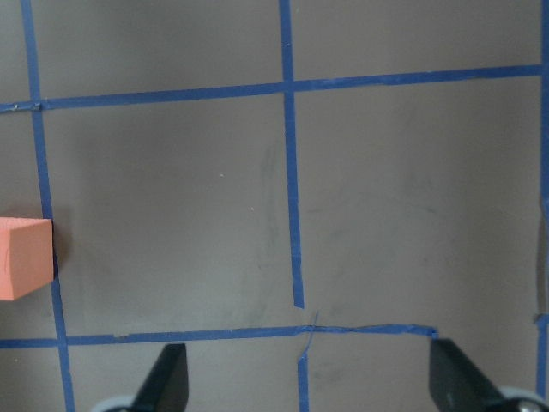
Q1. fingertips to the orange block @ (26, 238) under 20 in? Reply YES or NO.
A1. YES

